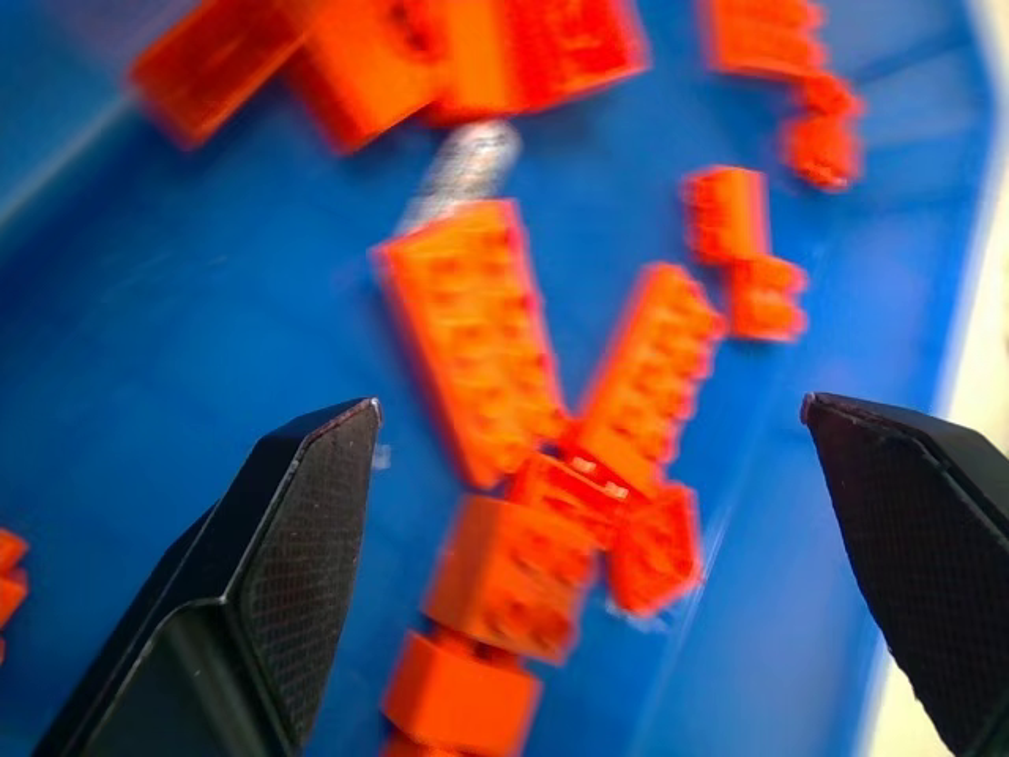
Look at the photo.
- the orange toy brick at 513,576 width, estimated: 3.4 cm
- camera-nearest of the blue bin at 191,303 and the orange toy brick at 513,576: the blue bin
